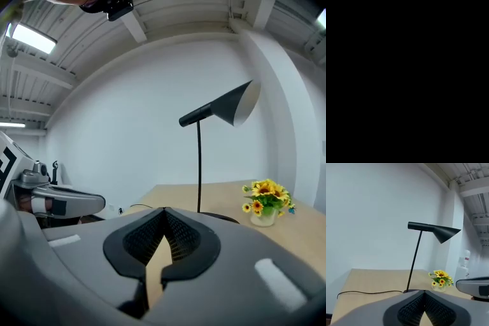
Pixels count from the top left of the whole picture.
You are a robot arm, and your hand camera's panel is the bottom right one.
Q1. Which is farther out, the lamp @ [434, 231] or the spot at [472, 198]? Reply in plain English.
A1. Depth comparison of the lamp @ [434, 231] and the spot at [472, 198]: the farther is the spot at [472, 198].

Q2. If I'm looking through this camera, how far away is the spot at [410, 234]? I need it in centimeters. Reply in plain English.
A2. Seen from the camera, the spot at [410, 234] lies at a depth of 97.3 centimetres.

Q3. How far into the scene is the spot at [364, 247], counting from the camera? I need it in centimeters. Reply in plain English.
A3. The depth of the spot at [364, 247] is 71.9 centimetres.

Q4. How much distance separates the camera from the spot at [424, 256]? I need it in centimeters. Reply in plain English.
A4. The camera sees the spot at [424, 256] at a depth of 110.8 centimetres.

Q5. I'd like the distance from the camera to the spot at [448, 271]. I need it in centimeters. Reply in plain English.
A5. The camera is separated from the spot at [448, 271] by 109.1 centimetres.

